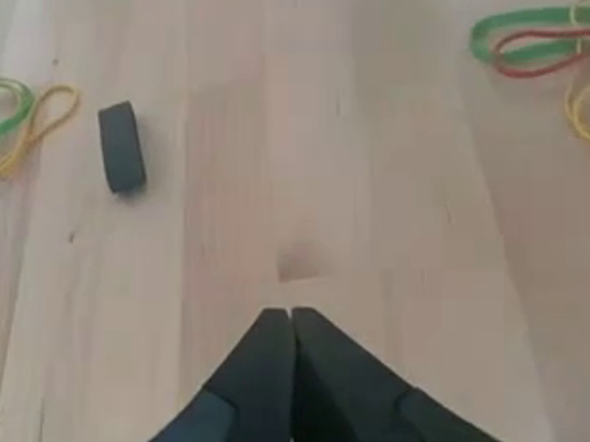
**How much distance separates the camera from the surface at (183, 419)? Answer in a sentence.**
It's about 6.6 cm away.

**Find the distance between the surface at (256, 189) and the surface at (97, 300). Tell me briefly.**
9.6 cm or so.

**Does the surface at (256, 189) lie beyond 19 cm of the camera?**
yep

**Is the surface at (237, 325) nearer than 20 cm to the camera or not?**
nope

**From the camera's point of view, is the surface at (289, 373) or the surface at (97, 300) farther away? Answer in a sentence.**
The more distant is the surface at (97, 300).

